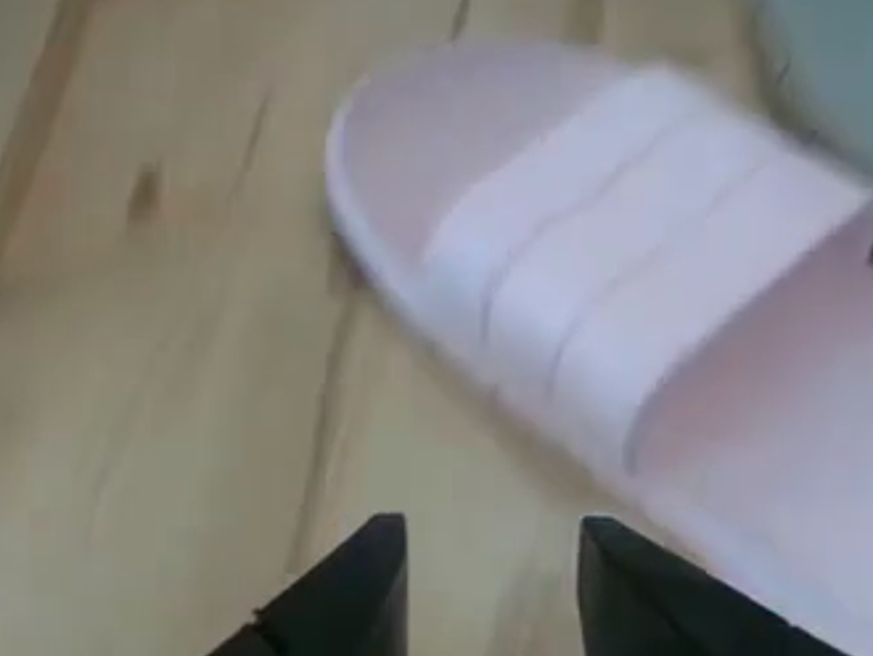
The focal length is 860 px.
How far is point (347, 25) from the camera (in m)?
0.281
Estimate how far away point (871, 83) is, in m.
0.263
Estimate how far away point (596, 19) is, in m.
0.283
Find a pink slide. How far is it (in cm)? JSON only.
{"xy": [601, 234], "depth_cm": 20.7}
